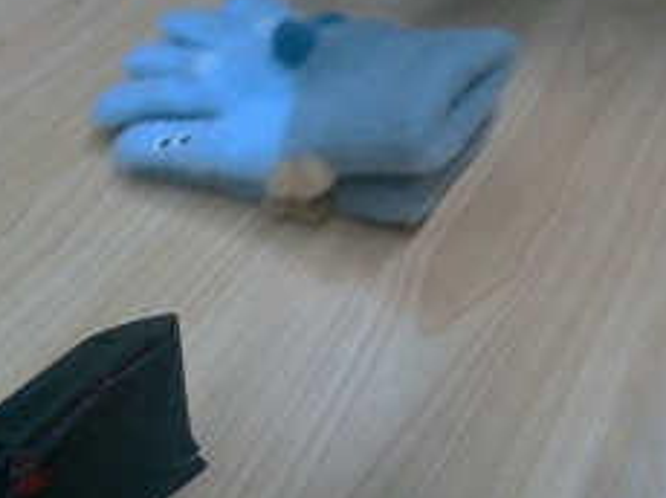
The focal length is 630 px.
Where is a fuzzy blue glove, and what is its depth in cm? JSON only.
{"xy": [296, 114], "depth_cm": 17.7}
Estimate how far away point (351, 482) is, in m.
0.132
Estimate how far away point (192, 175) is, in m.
0.186
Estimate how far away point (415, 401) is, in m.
0.143
